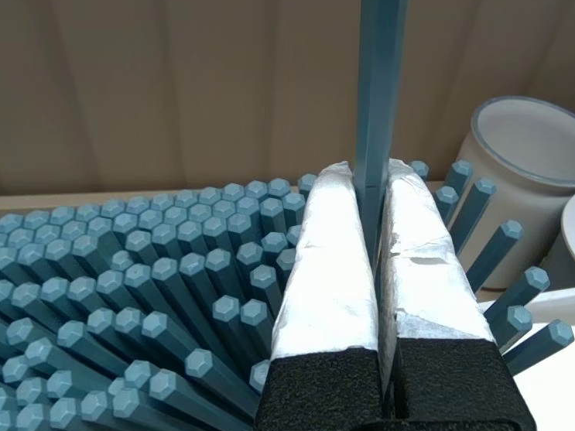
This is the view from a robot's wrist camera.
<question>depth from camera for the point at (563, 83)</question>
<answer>About 0.444 metres</answer>
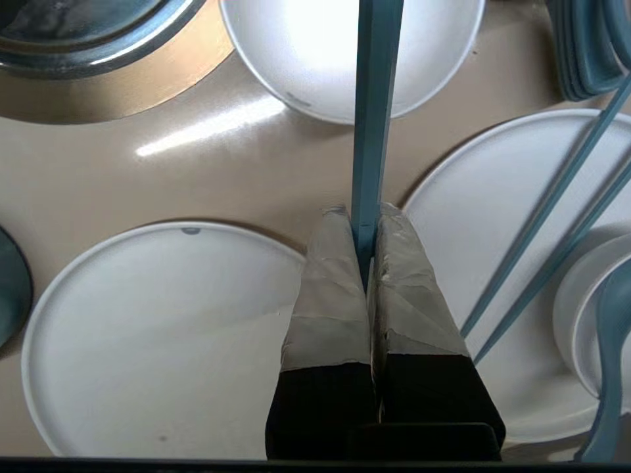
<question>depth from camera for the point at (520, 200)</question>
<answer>About 0.256 metres</answer>
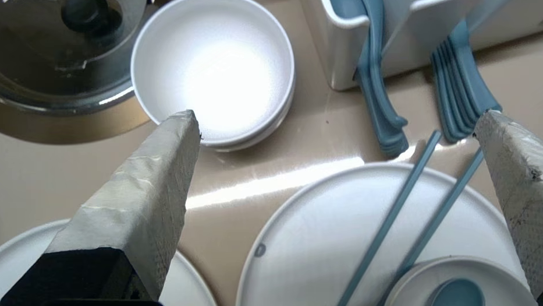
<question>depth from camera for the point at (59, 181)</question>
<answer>About 0.338 metres</answer>
